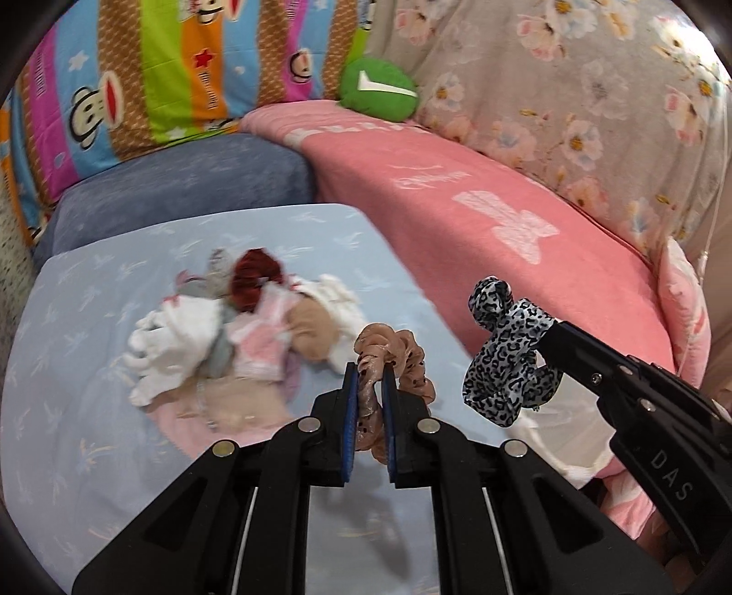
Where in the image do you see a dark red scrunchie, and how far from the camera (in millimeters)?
(253, 279), 245 millimeters

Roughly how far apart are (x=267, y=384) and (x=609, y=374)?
0.769 feet

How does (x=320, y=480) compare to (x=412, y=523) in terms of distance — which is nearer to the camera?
(x=320, y=480)

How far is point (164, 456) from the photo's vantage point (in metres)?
0.165

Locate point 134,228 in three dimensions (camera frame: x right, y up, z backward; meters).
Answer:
(-0.472, 0.140, -0.396)

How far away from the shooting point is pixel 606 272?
0.507m

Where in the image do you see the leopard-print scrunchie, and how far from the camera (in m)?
(508, 357), 0.130 m

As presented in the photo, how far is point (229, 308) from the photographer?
0.242m

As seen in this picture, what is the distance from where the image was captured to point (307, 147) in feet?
2.151

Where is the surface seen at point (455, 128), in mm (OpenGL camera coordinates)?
(348, 714, -983)

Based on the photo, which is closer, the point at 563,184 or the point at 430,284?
the point at 430,284

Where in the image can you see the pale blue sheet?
(92,435)

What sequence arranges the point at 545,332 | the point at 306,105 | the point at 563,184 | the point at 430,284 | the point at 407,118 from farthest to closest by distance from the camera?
the point at 407,118 → the point at 306,105 → the point at 563,184 → the point at 430,284 → the point at 545,332

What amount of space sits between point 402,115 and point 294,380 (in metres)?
1.192

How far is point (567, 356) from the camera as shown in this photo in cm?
10.1

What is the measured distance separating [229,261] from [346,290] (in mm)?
135

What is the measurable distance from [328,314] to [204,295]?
132 millimetres

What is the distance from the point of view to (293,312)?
267 millimetres

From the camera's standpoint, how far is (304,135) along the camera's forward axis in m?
0.667

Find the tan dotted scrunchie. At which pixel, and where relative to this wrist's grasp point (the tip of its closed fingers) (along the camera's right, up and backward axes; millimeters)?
[412,364], offset (20, 3, -6)

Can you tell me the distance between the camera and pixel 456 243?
472 millimetres
